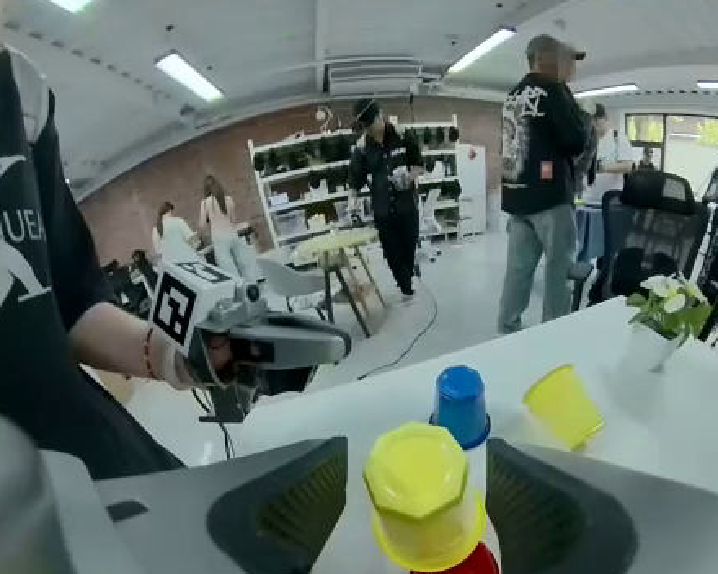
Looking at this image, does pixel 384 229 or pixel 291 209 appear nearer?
pixel 384 229

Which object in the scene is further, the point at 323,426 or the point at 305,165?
the point at 305,165

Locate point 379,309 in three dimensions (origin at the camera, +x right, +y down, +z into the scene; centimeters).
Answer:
(18.2, 19.9, 225.4)

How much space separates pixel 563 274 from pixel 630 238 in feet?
1.215

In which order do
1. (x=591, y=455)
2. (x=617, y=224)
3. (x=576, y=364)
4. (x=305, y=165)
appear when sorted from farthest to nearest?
(x=305, y=165)
(x=617, y=224)
(x=576, y=364)
(x=591, y=455)

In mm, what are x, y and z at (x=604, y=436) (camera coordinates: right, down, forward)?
(268, 163, 158)

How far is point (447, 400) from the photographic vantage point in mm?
210

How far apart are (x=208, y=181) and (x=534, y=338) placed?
11.530ft

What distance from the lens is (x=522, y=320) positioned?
1.612m

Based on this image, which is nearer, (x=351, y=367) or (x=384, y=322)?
(x=351, y=367)

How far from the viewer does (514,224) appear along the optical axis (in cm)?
113.0

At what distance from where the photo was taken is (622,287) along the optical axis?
748mm

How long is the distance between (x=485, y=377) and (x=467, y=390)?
0.426 feet

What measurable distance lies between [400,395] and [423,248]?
328.7 centimetres

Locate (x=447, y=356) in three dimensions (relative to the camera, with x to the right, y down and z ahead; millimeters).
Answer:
(141, 111, 367)

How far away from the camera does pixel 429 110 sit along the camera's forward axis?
11.696 ft

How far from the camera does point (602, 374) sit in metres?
0.231

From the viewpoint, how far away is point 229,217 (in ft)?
9.817

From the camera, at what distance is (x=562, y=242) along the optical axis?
923 millimetres

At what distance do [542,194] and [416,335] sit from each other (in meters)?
1.246

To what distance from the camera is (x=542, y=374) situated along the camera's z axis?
0.274 m

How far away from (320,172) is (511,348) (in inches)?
144.92

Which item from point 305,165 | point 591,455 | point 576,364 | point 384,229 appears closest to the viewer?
point 591,455
